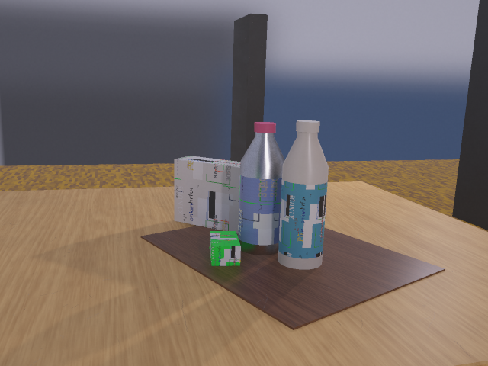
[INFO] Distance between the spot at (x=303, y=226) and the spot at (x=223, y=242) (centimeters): 10.9
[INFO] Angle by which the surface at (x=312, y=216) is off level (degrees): 90
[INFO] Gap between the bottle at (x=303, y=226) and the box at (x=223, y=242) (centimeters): 5.4
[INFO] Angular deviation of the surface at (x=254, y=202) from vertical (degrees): 0
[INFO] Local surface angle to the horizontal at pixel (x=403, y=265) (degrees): 0
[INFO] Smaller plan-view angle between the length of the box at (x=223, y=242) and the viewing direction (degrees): 7
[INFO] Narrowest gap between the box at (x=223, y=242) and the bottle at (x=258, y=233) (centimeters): 0.5
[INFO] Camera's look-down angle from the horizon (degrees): 12
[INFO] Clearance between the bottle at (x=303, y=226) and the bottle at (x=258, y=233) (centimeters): 1.1
